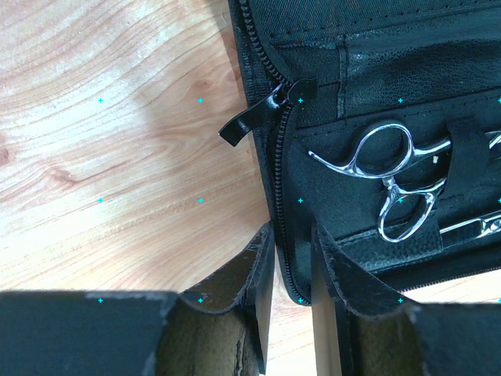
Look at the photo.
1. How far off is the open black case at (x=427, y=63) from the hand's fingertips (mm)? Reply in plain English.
The open black case at (x=427, y=63) sits 86 mm from the gripper's fingertips.
